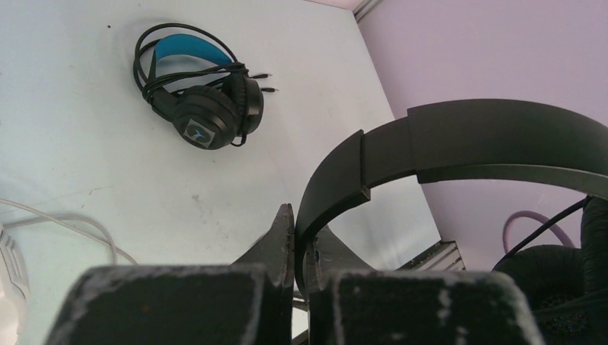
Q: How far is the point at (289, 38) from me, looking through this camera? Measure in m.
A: 0.726 m
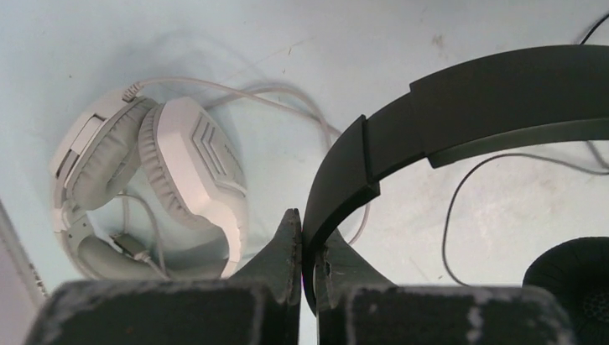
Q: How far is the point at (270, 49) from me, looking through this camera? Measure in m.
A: 0.347 m
